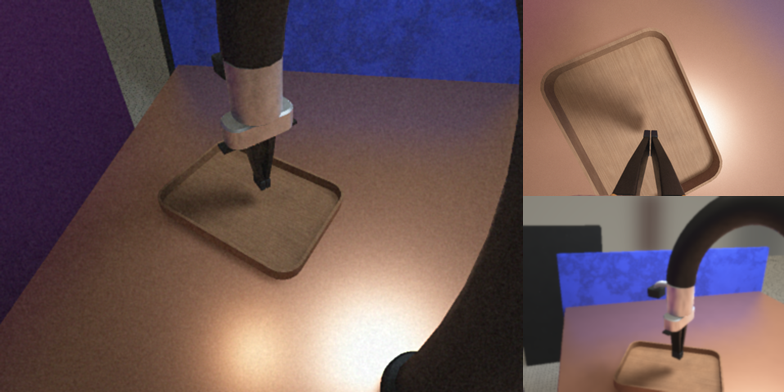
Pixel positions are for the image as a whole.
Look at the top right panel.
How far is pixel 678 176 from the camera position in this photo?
21.3cm

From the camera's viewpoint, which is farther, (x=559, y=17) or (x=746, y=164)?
(x=746, y=164)

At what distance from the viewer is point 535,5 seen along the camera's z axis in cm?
18.3

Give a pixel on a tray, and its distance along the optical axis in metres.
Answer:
(628,104), 0.199 metres

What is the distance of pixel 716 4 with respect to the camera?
21.0cm

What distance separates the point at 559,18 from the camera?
0.186 m

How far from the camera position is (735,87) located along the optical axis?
8.67 inches

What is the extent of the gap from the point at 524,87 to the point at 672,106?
24.1 cm

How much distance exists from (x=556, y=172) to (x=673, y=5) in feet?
1.132

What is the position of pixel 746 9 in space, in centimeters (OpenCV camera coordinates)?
(17.1, -16.2, 21.6)

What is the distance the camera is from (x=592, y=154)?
0.197 meters

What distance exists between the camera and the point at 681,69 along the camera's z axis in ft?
0.611

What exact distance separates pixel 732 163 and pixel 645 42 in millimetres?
276

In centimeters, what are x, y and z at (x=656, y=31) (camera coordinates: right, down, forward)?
(0.4, -10.2, 18.2)

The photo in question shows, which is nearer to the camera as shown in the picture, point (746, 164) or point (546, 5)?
point (546, 5)

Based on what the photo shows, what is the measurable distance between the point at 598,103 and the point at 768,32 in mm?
339

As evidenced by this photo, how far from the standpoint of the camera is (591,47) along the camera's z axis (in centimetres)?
19.3

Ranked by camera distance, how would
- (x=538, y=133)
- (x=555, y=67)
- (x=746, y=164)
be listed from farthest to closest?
1. (x=746, y=164)
2. (x=538, y=133)
3. (x=555, y=67)
